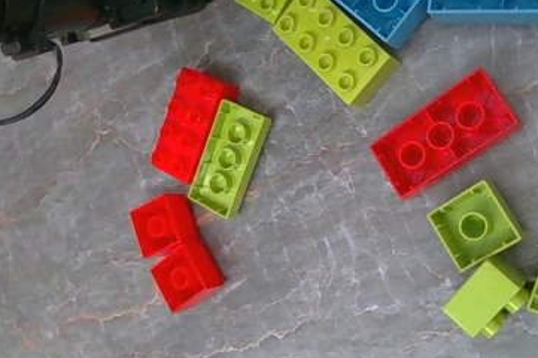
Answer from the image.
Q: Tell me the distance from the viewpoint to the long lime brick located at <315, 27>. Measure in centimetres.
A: Its depth is about 30.5 cm.
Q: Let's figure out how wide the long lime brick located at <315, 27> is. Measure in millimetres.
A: Just about 30 mm.
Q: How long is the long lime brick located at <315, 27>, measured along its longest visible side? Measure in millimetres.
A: About 66 mm.
